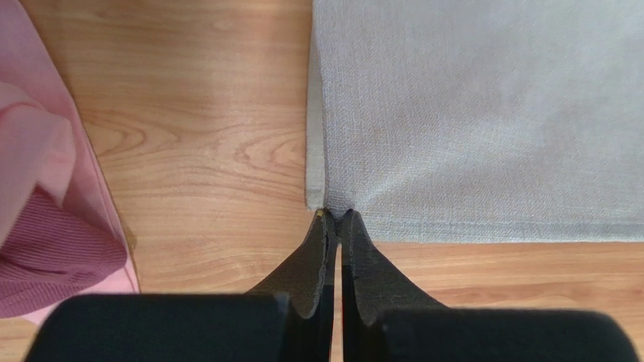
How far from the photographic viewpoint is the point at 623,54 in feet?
0.746

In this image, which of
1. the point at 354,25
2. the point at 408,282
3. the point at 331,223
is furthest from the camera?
the point at 354,25

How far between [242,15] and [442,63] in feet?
0.359

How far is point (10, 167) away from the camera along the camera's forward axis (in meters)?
0.168

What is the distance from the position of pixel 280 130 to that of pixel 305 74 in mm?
35

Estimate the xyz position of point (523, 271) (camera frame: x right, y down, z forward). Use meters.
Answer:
(0.145, 0.065, 0.283)

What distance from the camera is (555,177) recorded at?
0.239m

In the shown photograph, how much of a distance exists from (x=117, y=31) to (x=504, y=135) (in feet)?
0.709

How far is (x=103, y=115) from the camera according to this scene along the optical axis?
22.0cm

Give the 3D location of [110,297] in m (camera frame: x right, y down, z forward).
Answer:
(-0.018, 0.010, 0.035)

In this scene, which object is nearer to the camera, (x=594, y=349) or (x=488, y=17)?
(x=594, y=349)

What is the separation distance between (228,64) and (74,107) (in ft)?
0.271

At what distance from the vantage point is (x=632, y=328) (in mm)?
314

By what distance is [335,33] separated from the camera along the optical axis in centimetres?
20.7

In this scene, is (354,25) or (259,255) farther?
(259,255)

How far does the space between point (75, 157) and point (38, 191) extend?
24 mm

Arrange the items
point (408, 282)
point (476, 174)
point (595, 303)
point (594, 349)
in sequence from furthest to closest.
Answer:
point (595, 303) → point (476, 174) → point (408, 282) → point (594, 349)

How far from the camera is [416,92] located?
0.216 m

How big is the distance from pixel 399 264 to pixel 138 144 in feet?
0.582

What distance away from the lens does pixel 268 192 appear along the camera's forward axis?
245 millimetres

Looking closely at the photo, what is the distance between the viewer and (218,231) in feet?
0.826

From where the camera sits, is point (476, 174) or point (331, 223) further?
point (476, 174)

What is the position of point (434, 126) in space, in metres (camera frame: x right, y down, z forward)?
(0.062, -0.030, 0.220)
